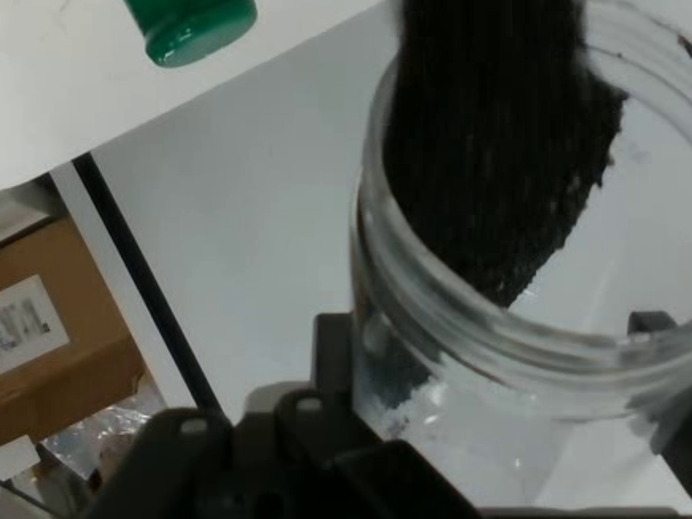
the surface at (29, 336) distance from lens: 121.4 centimetres.
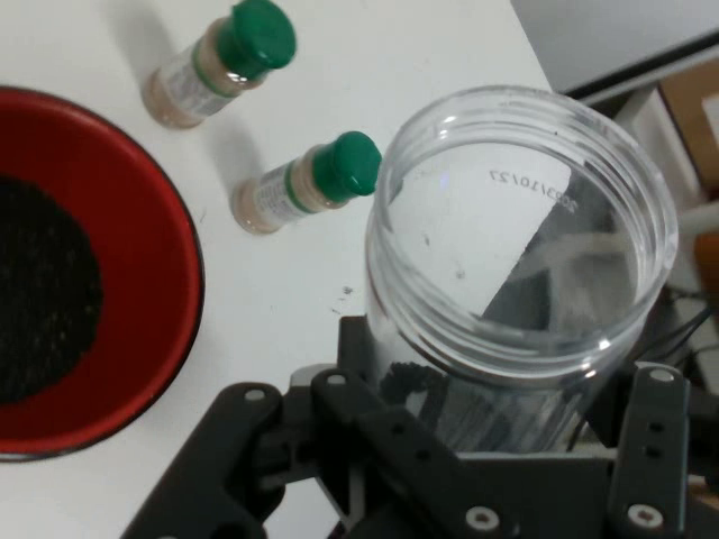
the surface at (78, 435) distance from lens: 27.7 centimetres.
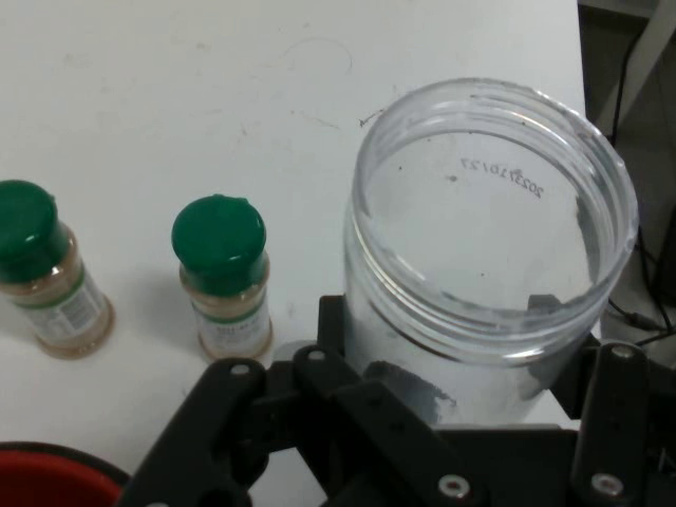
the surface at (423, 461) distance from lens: 9.8 centimetres.
